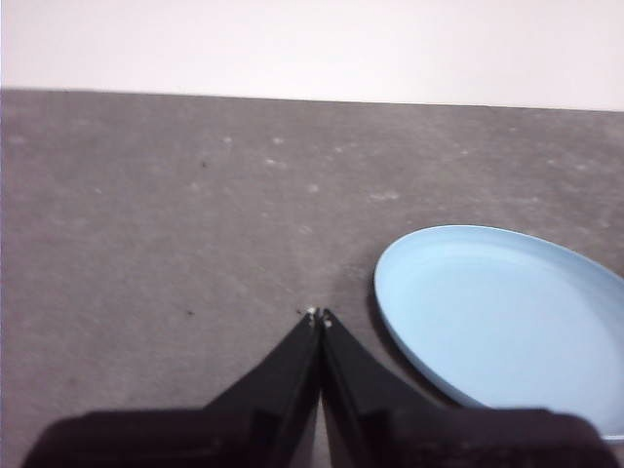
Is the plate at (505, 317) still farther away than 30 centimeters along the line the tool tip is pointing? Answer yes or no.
no
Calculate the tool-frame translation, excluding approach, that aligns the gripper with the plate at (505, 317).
right: 13.5 centimeters and down: 9.9 centimeters
